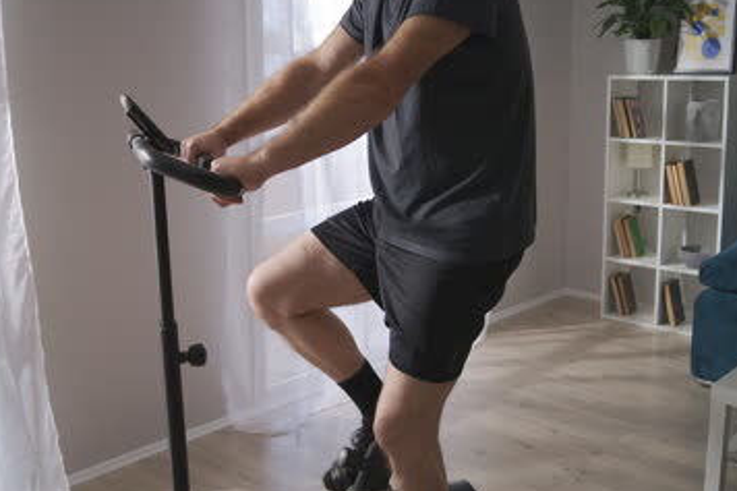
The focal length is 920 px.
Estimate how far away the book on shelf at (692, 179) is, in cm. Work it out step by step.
Edge pixels: (687, 159), (696, 205)
Real span ≈ 20.1 cm
Span in the image = √((696 - 687)² + (205 - 159)²) = 47 px
Depth = focal length × real span / span in the image = 920 × 20.1 / 47 = 393.4 cm
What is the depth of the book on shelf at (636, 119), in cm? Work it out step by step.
Edge pixels: (632, 96), (639, 137)
Real span ≈ 18.4 cm
Span in the image = √((639 - 632)² + (137 - 96)²) = 42 px
Depth = focal length × real span / span in the image = 920 × 18.4 / 42 = 403.0 cm
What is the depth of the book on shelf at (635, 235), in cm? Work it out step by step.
Edge pixels: (633, 215), (639, 256)
Real span ≈ 19.1 cm
Span in the image = √((639 - 633)² + (256 - 215)²) = 41 px
Depth = focal length × real span / span in the image = 920 × 19.1 / 41 = 428.6 cm
